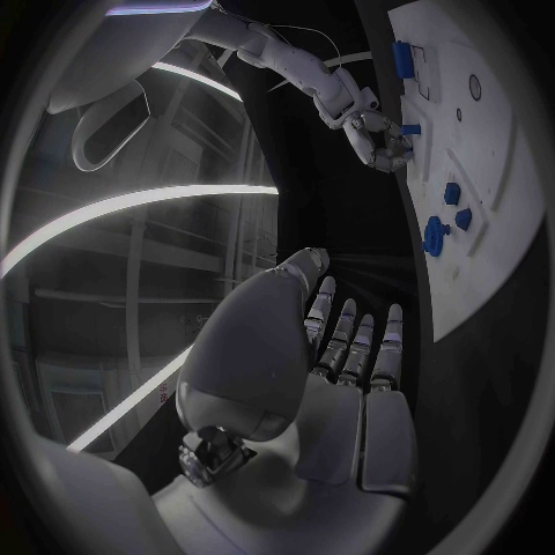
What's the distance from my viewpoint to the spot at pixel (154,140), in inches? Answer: 67.4in from the camera.
